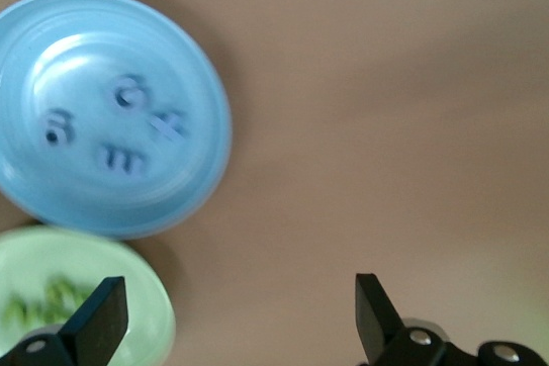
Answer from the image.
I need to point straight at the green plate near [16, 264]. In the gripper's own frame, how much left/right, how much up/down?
In the tool frame, pointing the fingers straight at the green plate near [16, 264] calls for a shift of 22.0 centimetres left and 7.8 centimetres down.
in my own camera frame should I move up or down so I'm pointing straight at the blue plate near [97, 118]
Up from the camera's view.
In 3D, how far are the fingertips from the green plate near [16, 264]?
approx 30.1 centimetres
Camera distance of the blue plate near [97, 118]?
The blue plate near [97, 118] sits about 31.9 centimetres away.
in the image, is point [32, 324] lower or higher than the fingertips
In the image, point [32, 324] appears lower than the fingertips.
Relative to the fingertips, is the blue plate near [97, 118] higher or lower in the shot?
The blue plate near [97, 118] is higher in the shot.
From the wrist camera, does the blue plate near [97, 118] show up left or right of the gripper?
Left, judging by the image.
